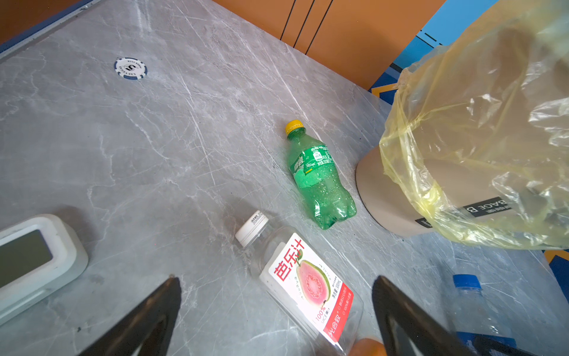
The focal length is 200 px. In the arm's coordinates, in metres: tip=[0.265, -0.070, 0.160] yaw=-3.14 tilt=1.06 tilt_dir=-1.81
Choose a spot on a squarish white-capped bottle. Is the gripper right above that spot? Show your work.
Squarish white-capped bottle: pixel (315, 295)
Going straight down, the gripper lands at: (220, 299)
Error right in the image: about 0.087 m
Error up in the image: about 0.002 m
Image right, in the arm's axes = (cos(yaw), sin(yaw)) = (cos(-3.14), sin(-3.14)) = (-1.000, -0.002)
Image up, in the arm's axes = (-sin(yaw), cos(yaw)) = (0.002, -1.000)
Move = error right * image right + error up * image up = 0.087 * (-1.000, -0.002) + 0.002 * (0.002, -1.000) = (-0.087, -0.002) m
Goal = tip + move = (0.265, -0.070) + (-0.087, -0.002) = (0.178, -0.072) m
Distance to move = sqrt((-0.087)^2 + (-0.002)^2) = 0.087 m
Lined up (within 0.02 m)? 0.087 >= 0.02, so no
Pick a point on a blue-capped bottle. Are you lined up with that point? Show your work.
Blue-capped bottle: pixel (475, 319)
Going straight down, the gripper lands at: (220, 299)
Error right in the image: about 0.376 m
Error up in the image: about -0.025 m
Image right, in the arm's axes = (cos(yaw), sin(yaw)) = (cos(-3.14), sin(-3.14)) = (-1.000, -0.002)
Image up, in the arm's axes = (-sin(yaw), cos(yaw)) = (0.002, -1.000)
Move = error right * image right + error up * image up = 0.376 * (-1.000, -0.002) + (-0.025) * (0.002, -1.000) = (-0.376, 0.024) m
Goal = tip + move = (0.265, -0.070) + (-0.376, 0.024) = (-0.111, -0.046) m
Distance to move = sqrt((-0.376)^2 + 0.024^2) = 0.377 m
Lined up (within 0.02 m)? 0.377 >= 0.02, so no
